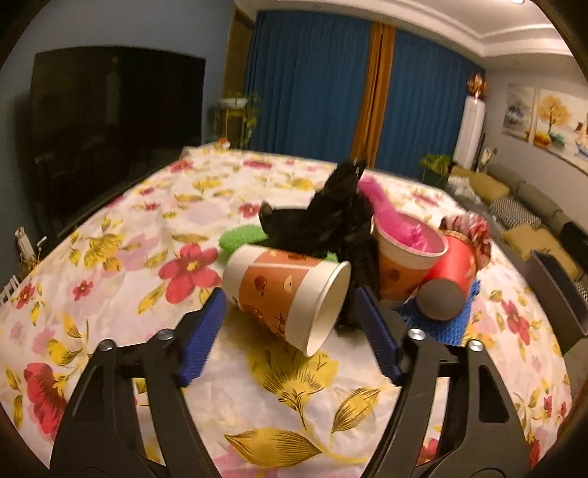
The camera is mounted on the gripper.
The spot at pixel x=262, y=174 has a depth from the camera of 469 millimetres.
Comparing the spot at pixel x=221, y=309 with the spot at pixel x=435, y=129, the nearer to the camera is the spot at pixel x=221, y=309.
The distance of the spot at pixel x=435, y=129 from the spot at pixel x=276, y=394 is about 3681 millimetres.
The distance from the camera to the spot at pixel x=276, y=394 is 123 millimetres.
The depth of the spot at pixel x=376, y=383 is 133 millimetres.
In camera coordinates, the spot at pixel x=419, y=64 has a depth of 2113 millimetres.
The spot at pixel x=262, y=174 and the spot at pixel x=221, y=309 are 401 millimetres apart.
